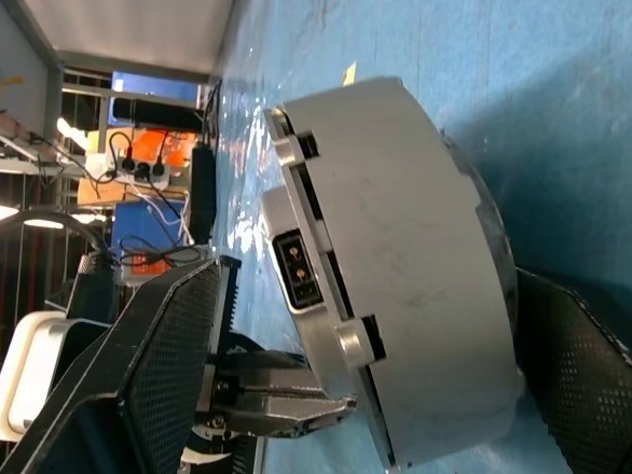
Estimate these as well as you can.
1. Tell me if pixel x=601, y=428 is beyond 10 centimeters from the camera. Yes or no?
No.
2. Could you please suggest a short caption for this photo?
Grey casing between gripper fingers
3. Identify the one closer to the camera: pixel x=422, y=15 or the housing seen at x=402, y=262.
housing seen at x=402, y=262
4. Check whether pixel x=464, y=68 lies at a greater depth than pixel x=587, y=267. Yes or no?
Yes.
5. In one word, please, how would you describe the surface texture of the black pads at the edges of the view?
Dimpled
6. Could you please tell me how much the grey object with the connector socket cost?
I'm sorry, but the photo doesn't show what it cost.
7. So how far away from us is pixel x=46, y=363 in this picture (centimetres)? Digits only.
14.1
